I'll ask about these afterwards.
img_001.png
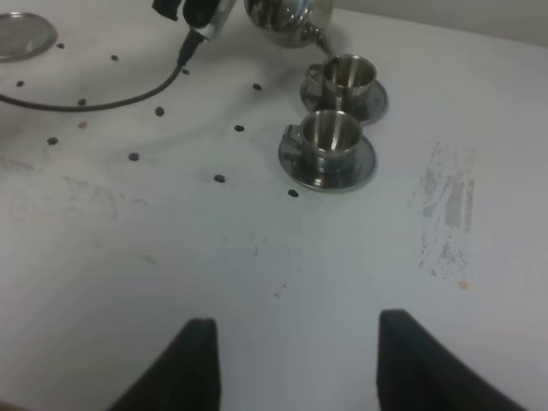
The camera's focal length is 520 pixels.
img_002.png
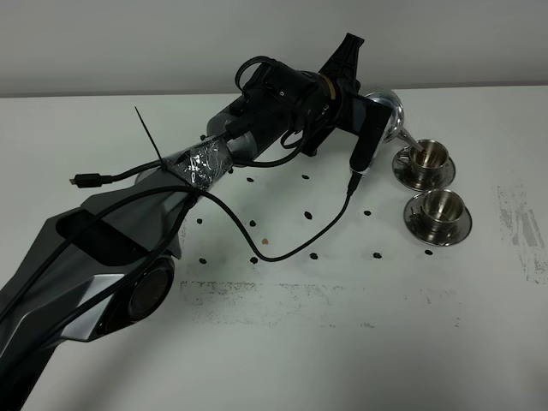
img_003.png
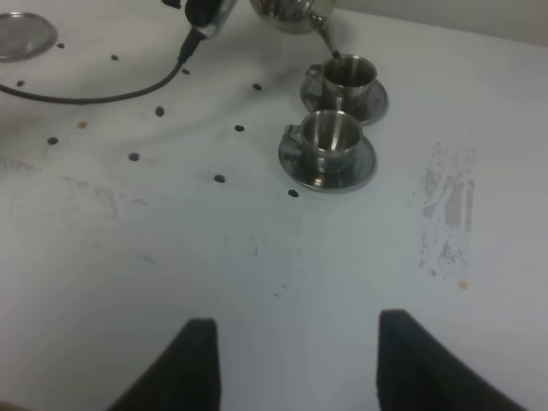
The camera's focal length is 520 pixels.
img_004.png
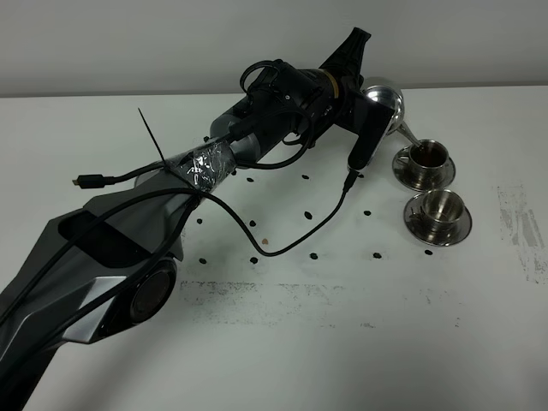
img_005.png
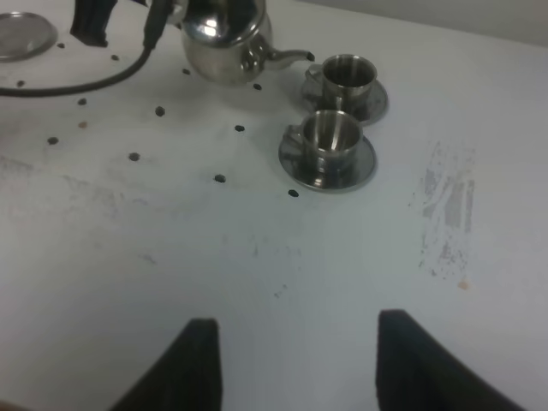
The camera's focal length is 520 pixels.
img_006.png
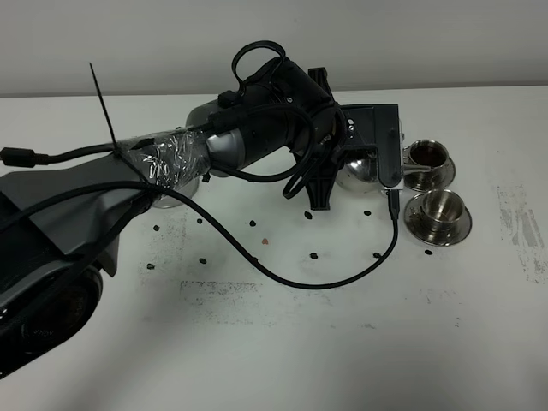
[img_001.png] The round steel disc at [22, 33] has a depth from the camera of 0.637 m.
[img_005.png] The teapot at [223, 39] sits 0.454 m from the camera.
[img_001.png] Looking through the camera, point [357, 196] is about 0.492 m away.
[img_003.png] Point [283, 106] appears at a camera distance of 0.575 m.
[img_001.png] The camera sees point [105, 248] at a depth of 0.443 m.
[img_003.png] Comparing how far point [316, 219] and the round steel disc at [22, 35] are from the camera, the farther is the round steel disc at [22, 35].
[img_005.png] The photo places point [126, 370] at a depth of 0.375 m.
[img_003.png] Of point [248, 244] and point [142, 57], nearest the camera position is point [248, 244].
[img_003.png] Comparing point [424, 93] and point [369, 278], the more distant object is point [424, 93].
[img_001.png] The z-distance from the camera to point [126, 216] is 0.465 m.
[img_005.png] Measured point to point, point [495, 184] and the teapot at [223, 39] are 0.293 m apart.
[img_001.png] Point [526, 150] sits 0.544 m from the camera.
